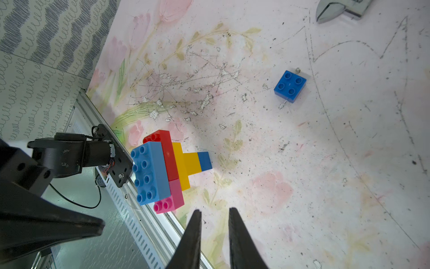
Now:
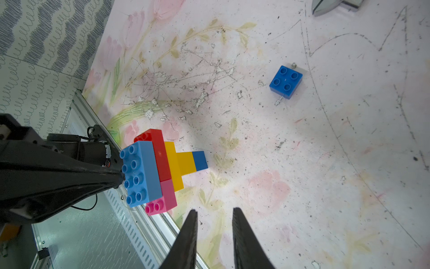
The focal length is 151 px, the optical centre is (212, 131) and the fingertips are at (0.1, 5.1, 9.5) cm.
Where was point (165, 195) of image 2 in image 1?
[173, 194]
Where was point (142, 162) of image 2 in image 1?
[153, 162]
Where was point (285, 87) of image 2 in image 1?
[290, 91]
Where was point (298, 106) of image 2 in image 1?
[301, 110]
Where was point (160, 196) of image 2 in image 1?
[169, 195]
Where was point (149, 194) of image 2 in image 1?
[159, 193]
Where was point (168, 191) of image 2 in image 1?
[176, 190]
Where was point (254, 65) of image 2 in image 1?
[259, 69]
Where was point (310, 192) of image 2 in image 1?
[313, 193]
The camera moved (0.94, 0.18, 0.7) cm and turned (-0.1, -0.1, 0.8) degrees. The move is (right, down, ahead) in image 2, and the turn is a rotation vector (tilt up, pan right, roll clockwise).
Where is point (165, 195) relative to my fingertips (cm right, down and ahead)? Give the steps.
Match in image 1: (173, 194)
Lens distortion: small
With the camera's turn undone = (173, 194) rotated by (0.1, 0.1, -0.8) degrees = (174, 194)
Parallax in x = 174 - 165 = 9 px, too small to triangulate
Depth by eye ≈ 17.9 cm
Right of the camera ≈ -5.7 cm
Down from the camera ≈ 7.1 cm
From the fingertips = (right, down, depth) - fingertips = (-5.7, 7.1, 17.9) - (0.1, 5.1, 9.5) = (-5.8, 2.0, 8.4) cm
If I closed now, would that point be between the fingertips? no
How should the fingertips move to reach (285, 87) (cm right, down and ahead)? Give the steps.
Match in image 1: (290, 91)
Lens distortion: small
With the camera's turn undone = (290, 91) rotated by (0.1, 0.1, -0.8) degrees = (290, 90)
Parallax in x = 290 - 285 = 5 px, too small to triangulate
Depth by eye ≈ 21.0 cm
Right of the camera ≈ 10.2 cm
Down from the camera ≈ -5.8 cm
From the fingertips = (right, down, depth) - fingertips = (10.2, -5.8, 21.0) - (0.1, 5.1, 9.5) = (10.1, -10.9, 11.5) cm
If I closed now, would that point be between the fingertips? no
